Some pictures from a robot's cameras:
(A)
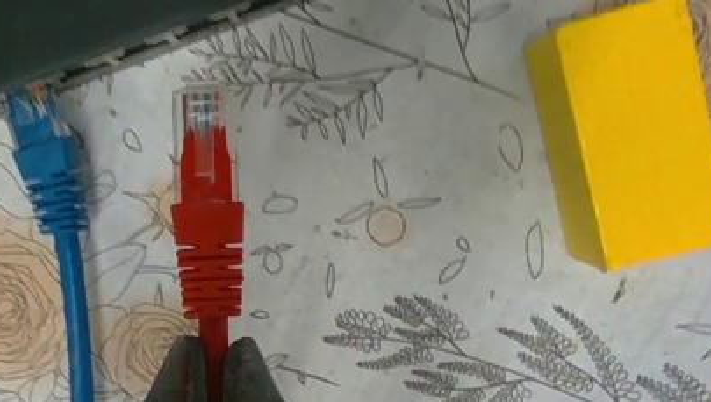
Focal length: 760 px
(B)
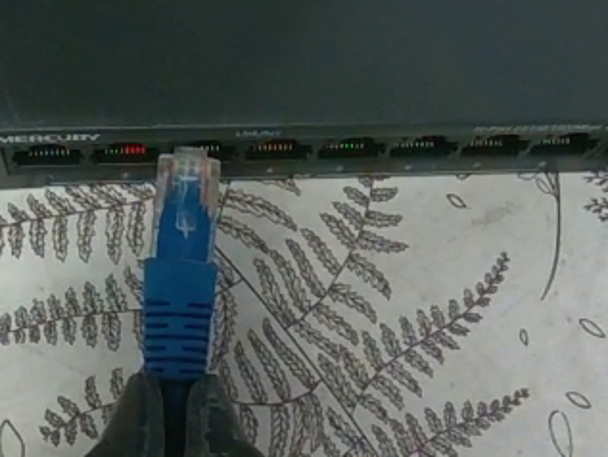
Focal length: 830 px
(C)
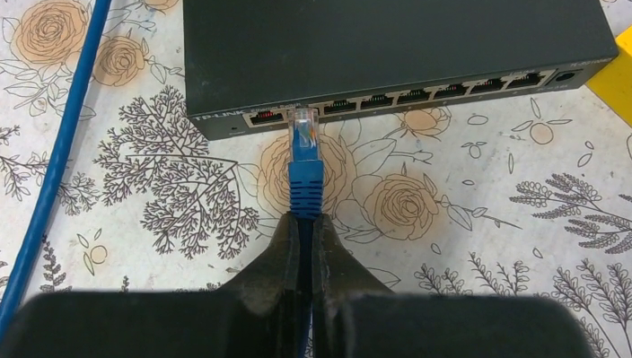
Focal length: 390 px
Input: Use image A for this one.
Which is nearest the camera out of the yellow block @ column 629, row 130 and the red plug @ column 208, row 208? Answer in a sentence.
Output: That's the red plug.
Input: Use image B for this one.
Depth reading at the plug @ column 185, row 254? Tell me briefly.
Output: Close to 13.6 centimeters.
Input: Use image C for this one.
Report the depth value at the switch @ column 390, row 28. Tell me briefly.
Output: Maybe 14.6 centimeters.
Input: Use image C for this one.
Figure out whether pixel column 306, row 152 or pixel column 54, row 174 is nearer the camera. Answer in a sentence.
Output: Pixel column 306, row 152 is closer.
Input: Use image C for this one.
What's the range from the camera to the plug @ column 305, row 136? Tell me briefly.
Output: Looks like 13.9 centimeters.
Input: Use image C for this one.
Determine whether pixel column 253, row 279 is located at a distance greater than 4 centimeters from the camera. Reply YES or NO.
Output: YES
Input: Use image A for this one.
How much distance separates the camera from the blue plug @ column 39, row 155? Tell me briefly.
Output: Somewhere near 16.5 centimeters.
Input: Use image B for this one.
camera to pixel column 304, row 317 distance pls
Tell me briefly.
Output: Somewhere near 16.5 centimeters.
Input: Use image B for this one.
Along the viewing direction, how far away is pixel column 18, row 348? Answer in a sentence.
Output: The depth is 15.0 centimeters.
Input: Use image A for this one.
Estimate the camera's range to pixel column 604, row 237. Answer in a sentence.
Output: Pixel column 604, row 237 sits about 16.2 centimeters away.
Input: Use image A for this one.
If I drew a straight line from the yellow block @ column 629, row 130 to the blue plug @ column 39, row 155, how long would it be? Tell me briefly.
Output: Looks like 12.4 centimeters.
